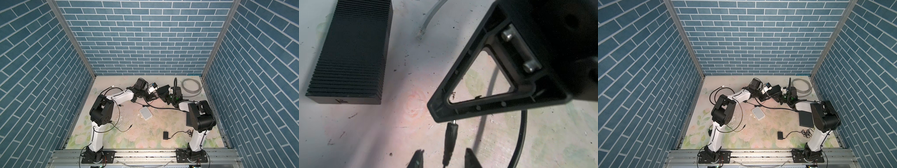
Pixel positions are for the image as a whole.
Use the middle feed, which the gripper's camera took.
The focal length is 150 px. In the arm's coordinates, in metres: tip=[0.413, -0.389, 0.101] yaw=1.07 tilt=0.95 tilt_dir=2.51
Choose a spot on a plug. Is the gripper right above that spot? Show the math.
Plug: at (450, 138)
Going straight down, the gripper lands at: (426, 153)
Error right in the image ~ 0.006 m
Error up in the image ~ 0.009 m
Image right, in the arm's axes = (cos(yaw), sin(yaw)) = (cos(1.07), sin(1.07)) = (0.480, 0.877)
Image up, in the arm's axes = (-sin(yaw), cos(yaw)) = (-0.877, 0.480)
Move = error right * image right + error up * image up = 0.006 * (0.480, 0.877) + 0.009 * (-0.877, 0.480) = (-0.005, 0.010) m
Goal = tip + move = (0.413, -0.389) + (-0.005, 0.010) = (0.408, -0.379) m
Length of the move = sqrt((-0.005)**2 + 0.010**2) = 0.011 m
Lined up (within 0.02 m)? 0.011 < 0.02, so yes
